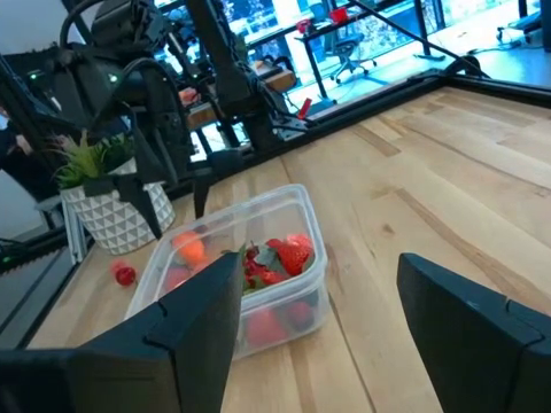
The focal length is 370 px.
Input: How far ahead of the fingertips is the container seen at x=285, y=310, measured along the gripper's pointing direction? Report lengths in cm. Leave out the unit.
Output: 15
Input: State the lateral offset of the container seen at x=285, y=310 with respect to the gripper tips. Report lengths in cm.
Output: 2 left
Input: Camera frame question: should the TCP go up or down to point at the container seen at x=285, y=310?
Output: down
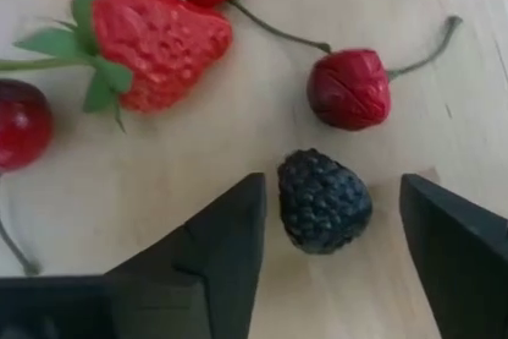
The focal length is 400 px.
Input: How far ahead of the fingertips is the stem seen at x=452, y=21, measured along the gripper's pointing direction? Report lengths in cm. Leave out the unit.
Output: 3
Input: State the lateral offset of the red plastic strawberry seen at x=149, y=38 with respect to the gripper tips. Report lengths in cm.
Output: 5 left
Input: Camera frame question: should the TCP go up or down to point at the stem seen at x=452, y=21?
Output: up
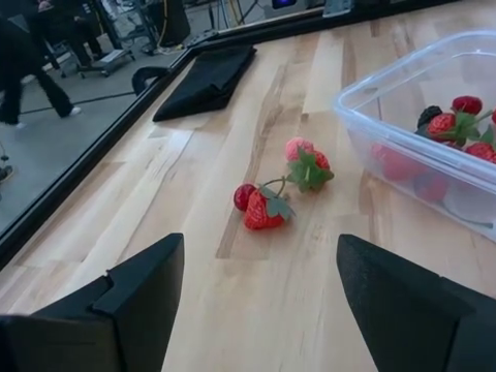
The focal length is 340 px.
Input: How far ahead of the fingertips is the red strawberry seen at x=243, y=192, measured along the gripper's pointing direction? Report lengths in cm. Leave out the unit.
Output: 18
